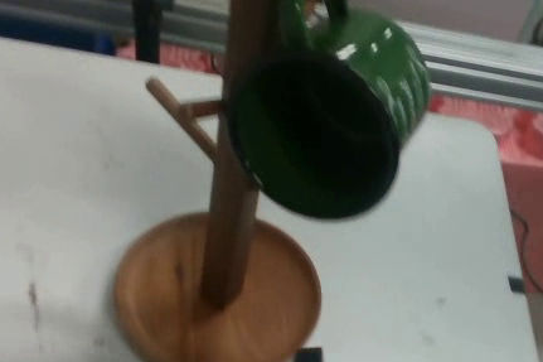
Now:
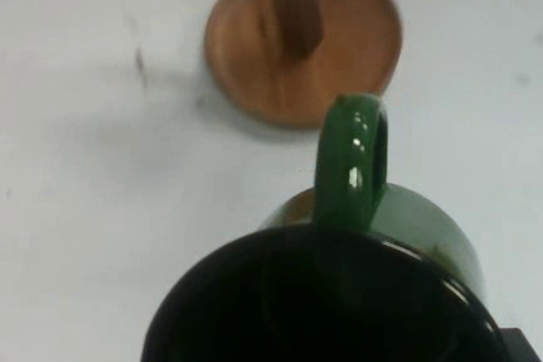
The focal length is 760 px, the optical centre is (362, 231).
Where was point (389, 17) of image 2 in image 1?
[309, 281]
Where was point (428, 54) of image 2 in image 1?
[343, 320]
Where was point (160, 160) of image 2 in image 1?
out of view
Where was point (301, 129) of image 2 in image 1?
out of view
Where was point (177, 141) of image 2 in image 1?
out of view
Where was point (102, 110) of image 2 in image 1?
out of view
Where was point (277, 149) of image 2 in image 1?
out of view
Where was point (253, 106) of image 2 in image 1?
[163, 358]
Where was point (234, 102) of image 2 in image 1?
[141, 352]
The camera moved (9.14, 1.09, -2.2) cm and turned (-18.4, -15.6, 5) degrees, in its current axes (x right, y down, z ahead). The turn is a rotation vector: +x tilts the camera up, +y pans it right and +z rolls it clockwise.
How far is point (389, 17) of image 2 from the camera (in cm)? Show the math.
Same point in image 1: (309, 281)
Lens distortion: small
With the camera's turn undone = (309, 281) rotated by (18.4, 15.6, -5) degrees = (515, 25)
Shift in x = 515 − 389 = 126 px
Pixels from centre = 515 − 362 = 153 px
Depth = (focal length × move right − pixels from centre × move ahead) ÷ shift = (760 × 9.14 − 153 × (-2.2)) ÷ 126 = (6946.4 − (-336.6)) ÷ 126 = 7283 ÷ 126 = 57.8 cm
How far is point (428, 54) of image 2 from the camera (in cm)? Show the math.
Same point in image 1: (343, 320)
Lens distortion: small
With the camera's turn undone = (343, 320) rotated by (18.4, 15.6, -5) degrees = (554, 63)
Shift in x = 554 − 428 = 126 px
Pixels from centre = 554 − 362 = 192 px
Depth = (focal length × move right − pixels from centre × move ahead) ÷ shift = (760 × 9.14 − 192 × (-2.2)) ÷ 126 = (6946.4 − (-422.4)) ÷ 126 = 7368.8 ÷ 126 = 58.5 cm
